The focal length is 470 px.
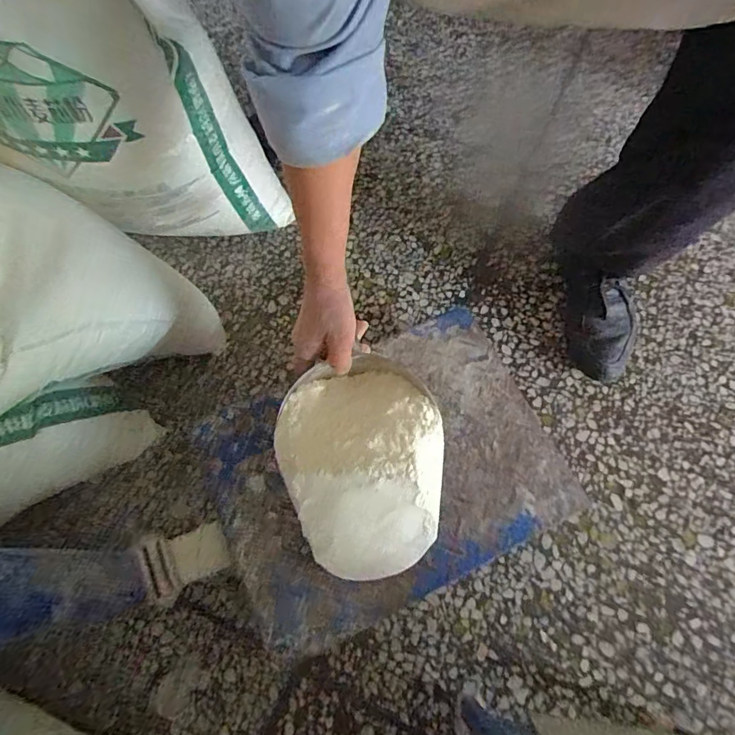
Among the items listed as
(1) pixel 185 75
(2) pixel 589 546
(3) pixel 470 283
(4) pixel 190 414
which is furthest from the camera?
(3) pixel 470 283

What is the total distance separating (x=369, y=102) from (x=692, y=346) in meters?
0.64

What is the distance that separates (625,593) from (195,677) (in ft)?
1.74

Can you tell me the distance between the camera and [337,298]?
49.3 centimetres

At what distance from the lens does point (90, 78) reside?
466 millimetres

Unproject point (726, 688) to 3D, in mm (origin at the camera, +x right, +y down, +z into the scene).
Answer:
(430, 385, 568)

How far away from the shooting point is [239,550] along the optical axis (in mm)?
520

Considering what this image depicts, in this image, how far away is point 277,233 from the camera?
817mm

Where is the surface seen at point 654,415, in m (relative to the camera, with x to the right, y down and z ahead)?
(0.420, 0.070, 0.693)

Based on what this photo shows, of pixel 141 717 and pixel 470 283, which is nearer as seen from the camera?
pixel 141 717

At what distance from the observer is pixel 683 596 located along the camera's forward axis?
1.966ft

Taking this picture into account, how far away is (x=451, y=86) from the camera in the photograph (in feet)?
3.10

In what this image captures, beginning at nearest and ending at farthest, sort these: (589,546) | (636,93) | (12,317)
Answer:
(12,317) < (589,546) < (636,93)

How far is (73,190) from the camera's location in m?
0.60

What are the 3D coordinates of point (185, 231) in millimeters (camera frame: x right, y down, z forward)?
(-284, -212, 741)

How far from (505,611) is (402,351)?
35.1 centimetres

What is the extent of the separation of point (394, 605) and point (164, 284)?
475 mm

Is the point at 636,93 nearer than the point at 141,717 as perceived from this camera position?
No

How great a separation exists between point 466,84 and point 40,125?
2.517 feet

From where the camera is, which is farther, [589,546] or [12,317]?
[589,546]

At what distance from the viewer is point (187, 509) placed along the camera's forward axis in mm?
628

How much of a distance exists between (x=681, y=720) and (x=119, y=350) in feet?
2.57

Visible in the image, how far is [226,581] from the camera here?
59.7 centimetres
